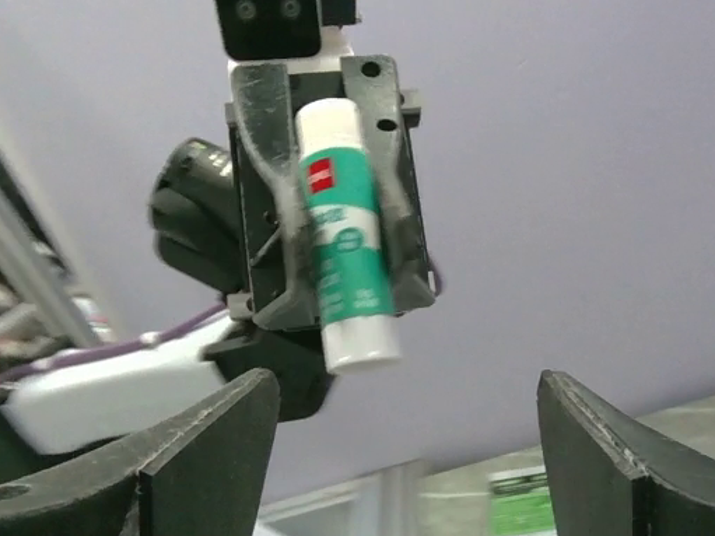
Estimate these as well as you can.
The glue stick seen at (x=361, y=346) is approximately 2cm in width.
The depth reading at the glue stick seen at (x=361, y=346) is 15cm.
